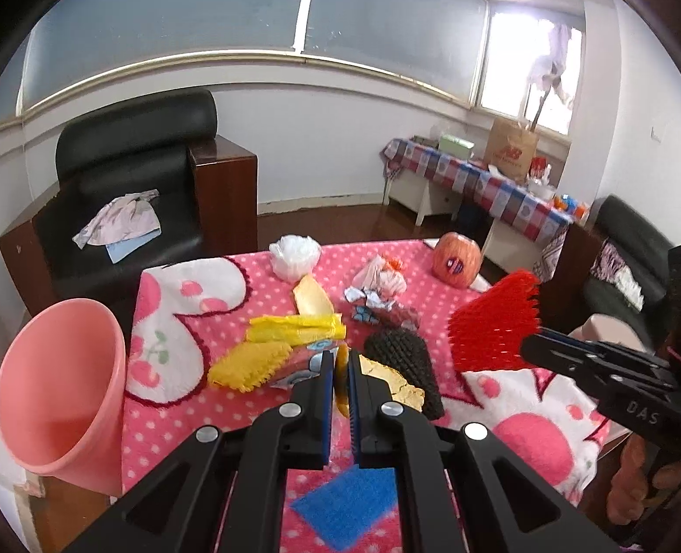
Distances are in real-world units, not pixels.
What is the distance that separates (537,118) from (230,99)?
1.838 m

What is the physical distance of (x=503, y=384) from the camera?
25.2 cm

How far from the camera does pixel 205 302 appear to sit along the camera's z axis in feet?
0.955

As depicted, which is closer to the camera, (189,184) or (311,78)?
(189,184)

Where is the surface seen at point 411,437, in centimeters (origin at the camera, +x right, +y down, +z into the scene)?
(2.0, 4.5, 6.4)

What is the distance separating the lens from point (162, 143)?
2.894ft

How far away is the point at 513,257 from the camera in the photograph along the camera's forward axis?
4.101 feet

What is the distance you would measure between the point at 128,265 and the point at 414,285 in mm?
720

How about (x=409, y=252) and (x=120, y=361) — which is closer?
(x=120, y=361)

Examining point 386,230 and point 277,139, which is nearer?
point 277,139

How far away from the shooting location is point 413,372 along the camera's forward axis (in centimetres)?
22.2

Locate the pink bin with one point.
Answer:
(59, 387)

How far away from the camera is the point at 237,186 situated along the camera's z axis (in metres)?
0.702

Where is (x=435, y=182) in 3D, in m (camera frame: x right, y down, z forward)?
(0.592, -0.597, 1.545)

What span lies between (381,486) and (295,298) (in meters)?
0.221

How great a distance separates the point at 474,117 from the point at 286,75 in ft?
5.380

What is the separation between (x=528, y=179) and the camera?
1.321 meters

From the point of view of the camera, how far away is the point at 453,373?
26.2cm
